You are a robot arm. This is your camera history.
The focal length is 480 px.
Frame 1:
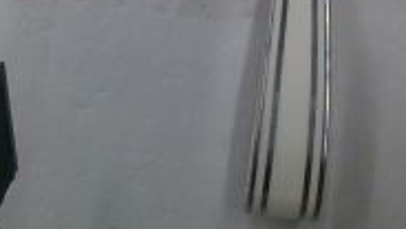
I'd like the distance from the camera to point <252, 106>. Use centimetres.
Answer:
Roughly 13.7 centimeters.
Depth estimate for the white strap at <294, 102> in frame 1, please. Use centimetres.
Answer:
Roughly 12.7 centimeters.
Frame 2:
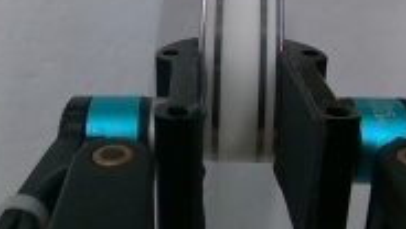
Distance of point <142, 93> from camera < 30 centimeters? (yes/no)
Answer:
Yes.
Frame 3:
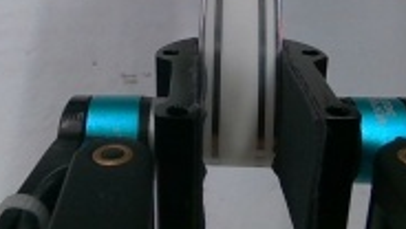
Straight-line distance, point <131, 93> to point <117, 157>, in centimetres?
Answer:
Roughly 18.7 centimeters.
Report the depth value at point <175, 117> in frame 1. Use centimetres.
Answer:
Roughly 13.8 centimeters.
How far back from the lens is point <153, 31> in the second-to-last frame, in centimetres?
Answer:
Roughly 14.2 centimeters.
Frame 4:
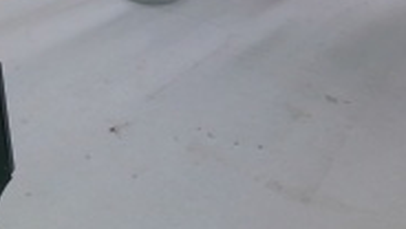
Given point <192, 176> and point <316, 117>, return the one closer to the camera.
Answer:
Point <192, 176>.
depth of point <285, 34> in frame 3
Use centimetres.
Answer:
Roughly 25.7 centimeters.
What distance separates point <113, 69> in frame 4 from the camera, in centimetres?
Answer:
Roughly 35.5 centimeters.
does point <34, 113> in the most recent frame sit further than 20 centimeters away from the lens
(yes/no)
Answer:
Yes.
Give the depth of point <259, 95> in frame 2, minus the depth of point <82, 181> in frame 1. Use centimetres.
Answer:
-5.0 centimeters.
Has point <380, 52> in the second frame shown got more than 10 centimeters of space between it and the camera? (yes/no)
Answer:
Yes.
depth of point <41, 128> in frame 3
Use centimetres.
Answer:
Roughly 25.0 centimeters.
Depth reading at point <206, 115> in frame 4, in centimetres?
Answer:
Roughly 31.0 centimeters.
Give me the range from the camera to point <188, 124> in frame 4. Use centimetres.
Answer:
Roughly 30.3 centimeters.
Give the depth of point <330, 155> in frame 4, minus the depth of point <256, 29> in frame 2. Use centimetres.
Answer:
19.3 centimeters.
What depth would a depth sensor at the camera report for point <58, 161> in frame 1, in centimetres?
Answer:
Roughly 13.9 centimeters.
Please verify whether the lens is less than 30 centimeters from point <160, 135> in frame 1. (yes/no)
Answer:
Yes.
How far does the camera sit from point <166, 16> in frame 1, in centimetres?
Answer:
Roughly 14.0 centimeters.
